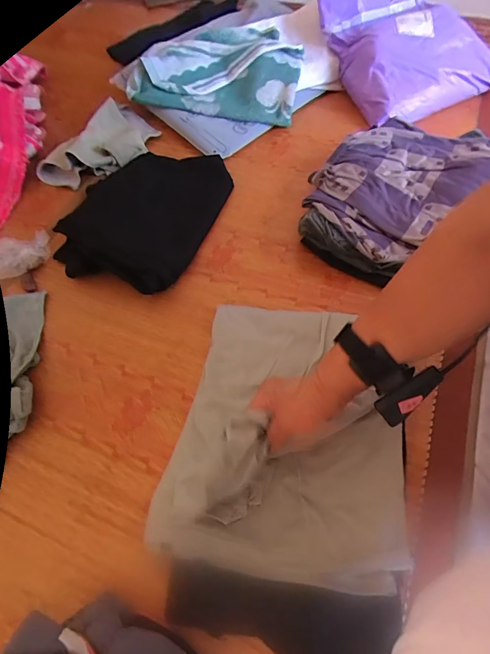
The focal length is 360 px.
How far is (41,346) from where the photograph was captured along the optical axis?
555 millimetres

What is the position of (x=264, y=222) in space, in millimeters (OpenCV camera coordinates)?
(35, -190, 667)

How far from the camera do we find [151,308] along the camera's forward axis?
585 mm

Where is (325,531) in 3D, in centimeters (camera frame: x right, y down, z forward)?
(8.5, 21.7, 38.6)

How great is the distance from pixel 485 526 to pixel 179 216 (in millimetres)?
680

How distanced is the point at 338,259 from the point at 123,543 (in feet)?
1.591

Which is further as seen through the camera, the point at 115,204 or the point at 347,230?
the point at 115,204

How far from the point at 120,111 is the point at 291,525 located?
3.076 feet

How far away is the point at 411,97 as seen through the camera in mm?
715

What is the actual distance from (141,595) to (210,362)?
26.9 centimetres

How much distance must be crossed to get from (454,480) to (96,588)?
1.386 ft

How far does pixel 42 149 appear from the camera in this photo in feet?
2.663

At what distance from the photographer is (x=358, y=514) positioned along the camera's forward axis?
392mm

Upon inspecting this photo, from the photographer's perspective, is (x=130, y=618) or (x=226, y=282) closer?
(x=130, y=618)

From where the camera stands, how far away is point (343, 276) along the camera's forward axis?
23.15 inches

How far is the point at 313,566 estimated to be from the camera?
36.7 centimetres

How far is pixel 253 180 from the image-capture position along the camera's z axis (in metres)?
0.733

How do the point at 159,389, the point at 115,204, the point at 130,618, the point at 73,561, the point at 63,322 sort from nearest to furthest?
1. the point at 130,618
2. the point at 73,561
3. the point at 159,389
4. the point at 63,322
5. the point at 115,204

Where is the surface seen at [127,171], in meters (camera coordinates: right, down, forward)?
(-0.243, -0.322, 0.753)

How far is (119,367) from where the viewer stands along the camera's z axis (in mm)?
534

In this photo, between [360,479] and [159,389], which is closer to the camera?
[360,479]

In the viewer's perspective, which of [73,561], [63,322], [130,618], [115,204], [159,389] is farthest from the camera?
[115,204]

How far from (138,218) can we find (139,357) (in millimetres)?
316
